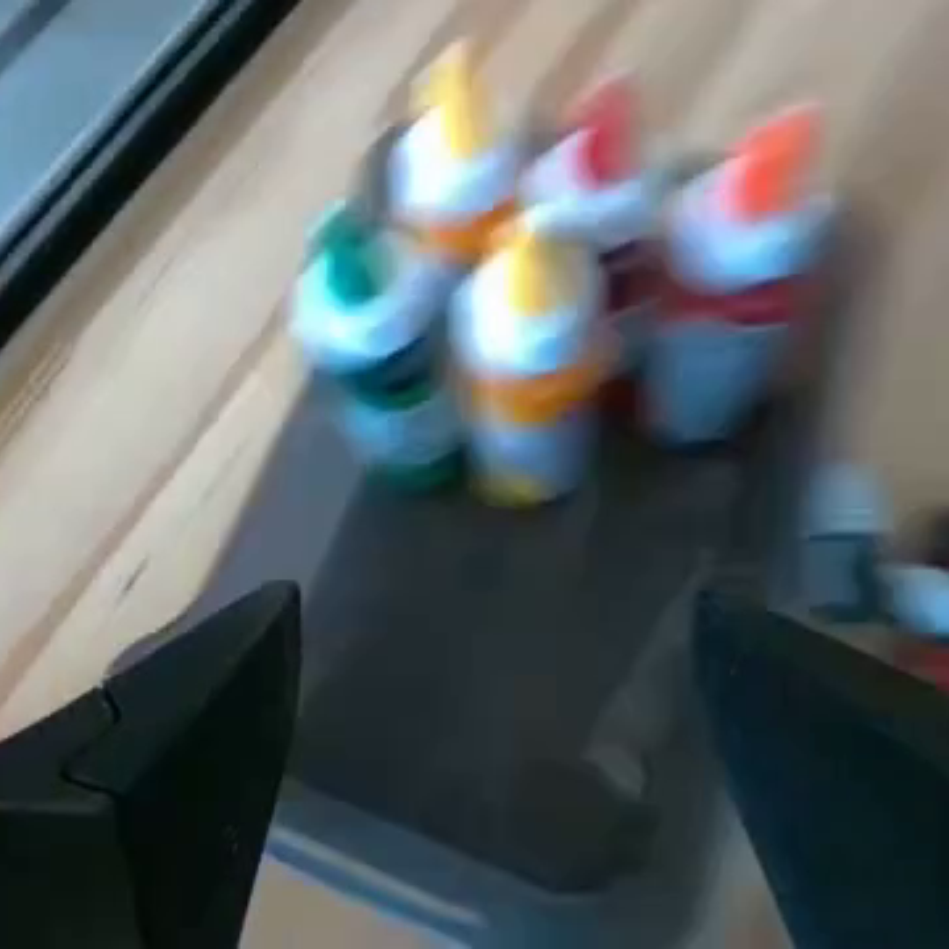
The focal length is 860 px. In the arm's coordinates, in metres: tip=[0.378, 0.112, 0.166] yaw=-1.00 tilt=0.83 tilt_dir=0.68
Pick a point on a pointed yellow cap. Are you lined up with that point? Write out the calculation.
Pointed yellow cap: pixel (449, 90)
Where the gripper would land, going straight down: (537, 792)
Offset right in the image ~ -0.010 m
Offset up in the image ~ 0.141 m
Image right, in the arm's axes = (cos(yaw), sin(yaw)) = (cos(-1.00), sin(-1.00)) = (0.540, -0.841)
Image up, in the arm's axes = (-sin(yaw), cos(yaw)) = (0.841, 0.540)
Move = offset right * image right + offset up * image up = -0.010 * (0.540, -0.841) + 0.141 * (0.841, 0.540) = (0.113, 0.085) m
Target = tip + move = (0.378, 0.112) + (0.113, 0.085) = (0.491, 0.197) m
Distance to move = sqrt(0.113**2 + 0.085**2) = 0.141 m
Lined up (within 0.02 m)? 0.141 >= 0.02, so no
